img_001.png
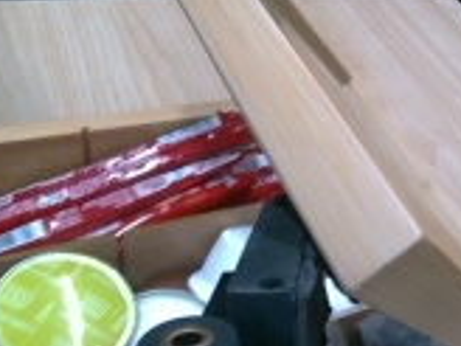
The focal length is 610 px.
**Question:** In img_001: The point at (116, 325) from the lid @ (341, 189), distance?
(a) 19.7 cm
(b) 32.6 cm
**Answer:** a

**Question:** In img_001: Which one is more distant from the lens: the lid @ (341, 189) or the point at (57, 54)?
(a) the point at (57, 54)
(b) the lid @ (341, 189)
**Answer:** a

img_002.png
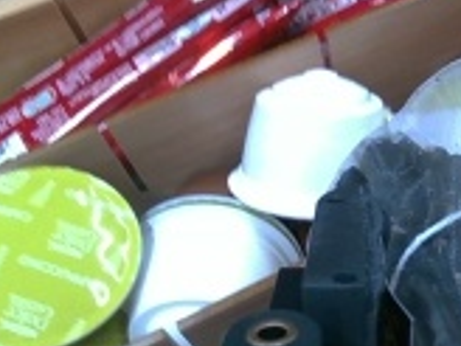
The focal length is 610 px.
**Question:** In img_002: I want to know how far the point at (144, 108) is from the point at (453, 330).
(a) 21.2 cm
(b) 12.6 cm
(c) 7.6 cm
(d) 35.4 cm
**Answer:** b

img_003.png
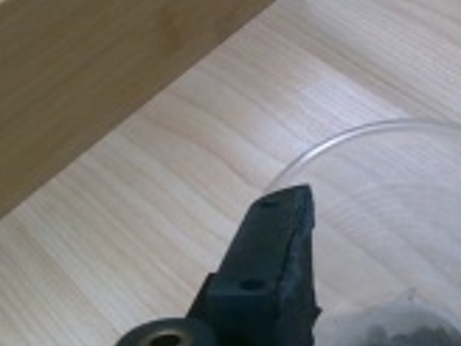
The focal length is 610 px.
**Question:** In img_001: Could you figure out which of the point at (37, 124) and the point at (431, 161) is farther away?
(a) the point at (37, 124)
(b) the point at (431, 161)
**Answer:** b

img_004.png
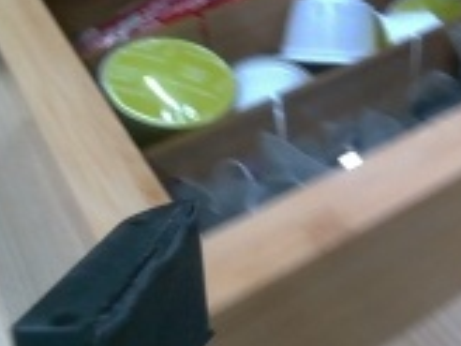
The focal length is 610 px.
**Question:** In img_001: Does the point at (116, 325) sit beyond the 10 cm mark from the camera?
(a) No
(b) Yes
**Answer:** b

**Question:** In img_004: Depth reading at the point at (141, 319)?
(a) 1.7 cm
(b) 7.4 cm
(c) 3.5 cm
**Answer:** b

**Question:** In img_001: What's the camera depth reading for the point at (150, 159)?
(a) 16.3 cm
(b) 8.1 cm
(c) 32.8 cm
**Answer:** c

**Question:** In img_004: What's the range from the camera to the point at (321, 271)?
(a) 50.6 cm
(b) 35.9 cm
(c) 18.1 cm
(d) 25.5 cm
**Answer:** c

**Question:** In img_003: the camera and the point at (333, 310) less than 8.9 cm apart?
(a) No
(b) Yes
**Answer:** a

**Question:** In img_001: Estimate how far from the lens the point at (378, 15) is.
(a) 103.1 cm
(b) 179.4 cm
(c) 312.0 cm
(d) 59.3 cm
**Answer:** d

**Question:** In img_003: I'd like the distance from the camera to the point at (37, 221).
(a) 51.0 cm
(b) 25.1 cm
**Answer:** b

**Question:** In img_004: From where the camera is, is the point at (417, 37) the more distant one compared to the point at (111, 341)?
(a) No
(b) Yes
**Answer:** b

